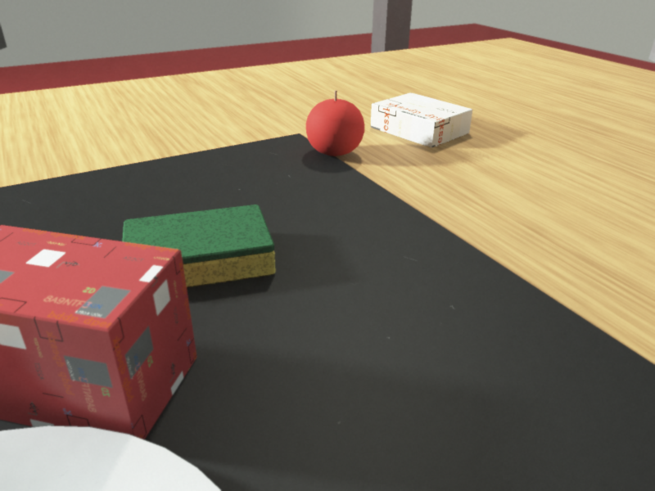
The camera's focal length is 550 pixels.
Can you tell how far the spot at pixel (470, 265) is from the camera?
I'd say 40.0 cm.
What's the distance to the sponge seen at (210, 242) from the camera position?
It's roughly 37.5 cm from the lens.
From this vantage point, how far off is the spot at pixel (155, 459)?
Its depth is about 23.8 cm.
